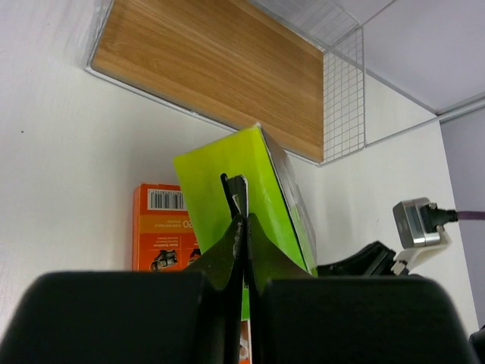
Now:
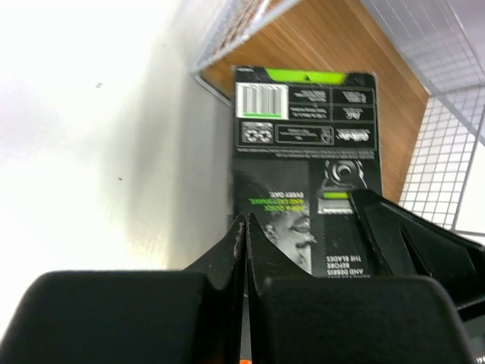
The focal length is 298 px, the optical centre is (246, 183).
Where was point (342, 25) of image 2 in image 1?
[219, 5]
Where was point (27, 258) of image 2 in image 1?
out of view
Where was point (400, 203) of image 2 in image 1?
[324, 145]
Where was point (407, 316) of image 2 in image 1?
on the gripper
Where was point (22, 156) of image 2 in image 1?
out of view
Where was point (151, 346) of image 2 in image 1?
on the gripper
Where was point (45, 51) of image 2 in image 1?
out of view
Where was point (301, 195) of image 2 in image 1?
moved
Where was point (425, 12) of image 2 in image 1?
out of view
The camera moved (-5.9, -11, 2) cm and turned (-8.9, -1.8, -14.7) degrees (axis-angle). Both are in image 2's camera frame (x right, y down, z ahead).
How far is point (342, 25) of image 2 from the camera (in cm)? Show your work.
In image 1: (219, 5)
Lens distortion: small
Without the rotation = (219, 5) rotated by (8.9, 1.8, 14.7) degrees = (284, -64)
Shift in y = -64 − 25 = -89 px
Pixels from centre = -64 − 183 = -247 px
Depth = (focal length × move down − pixels from centre × move ahead) / shift = (298 × (-11) − (-247) × 2) / (-89) = (-3278 − (-494)) / (-89) = -2784 / (-89) = 31.3 cm
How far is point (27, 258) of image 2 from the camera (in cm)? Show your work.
In image 1: out of view, so can't triangulate
Estimated depth ≈ 17.8 cm
